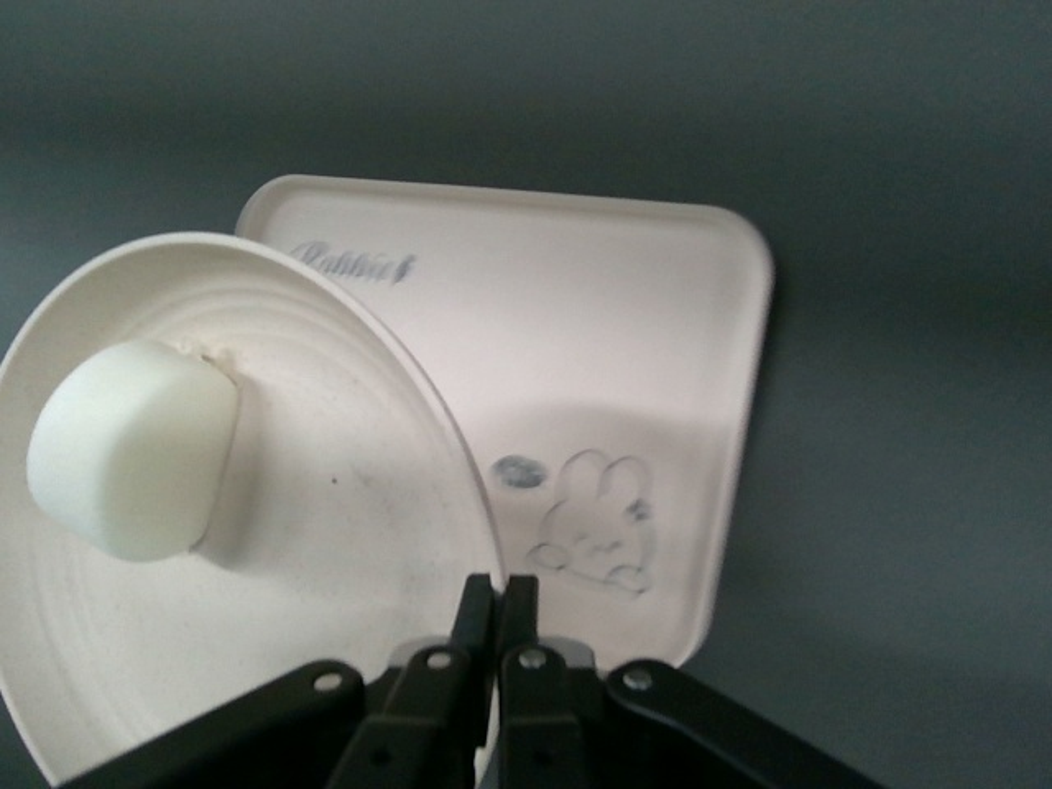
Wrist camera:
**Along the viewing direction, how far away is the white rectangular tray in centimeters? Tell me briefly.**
It's roughly 31.7 cm from the lens.

